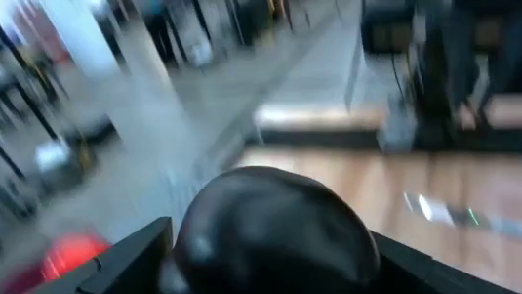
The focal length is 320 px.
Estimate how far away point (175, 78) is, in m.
4.37
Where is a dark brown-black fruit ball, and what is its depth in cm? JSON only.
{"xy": [271, 253], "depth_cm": 6.5}
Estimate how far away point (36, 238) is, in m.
2.38
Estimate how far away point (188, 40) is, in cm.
456.1
